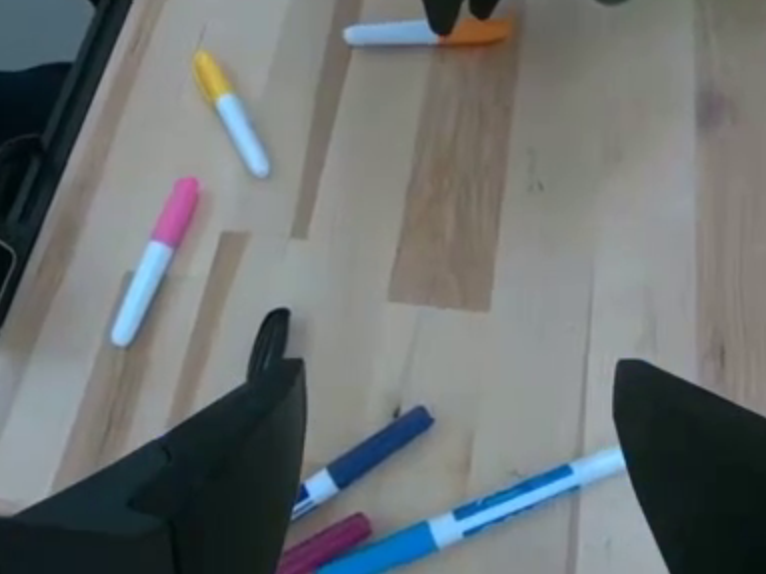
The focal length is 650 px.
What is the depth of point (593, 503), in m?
0.25
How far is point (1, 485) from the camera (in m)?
0.28
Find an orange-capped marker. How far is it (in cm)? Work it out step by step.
Pixel: (487, 33)
Edges: (342, 34), (510, 31)
Size in the image = sqrt((510 - 342)^2 + (34 - 31)^2) = 168 px
Real size: about 8.9 cm
Distance from the camera = focal length * real size / size in the image = 650 * 8.9 / 168 = 34.4 cm
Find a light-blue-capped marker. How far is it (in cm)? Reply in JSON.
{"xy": [433, 535], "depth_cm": 24.3}
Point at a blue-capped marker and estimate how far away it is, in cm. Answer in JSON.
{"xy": [349, 467], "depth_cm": 25.7}
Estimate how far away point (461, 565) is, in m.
0.25
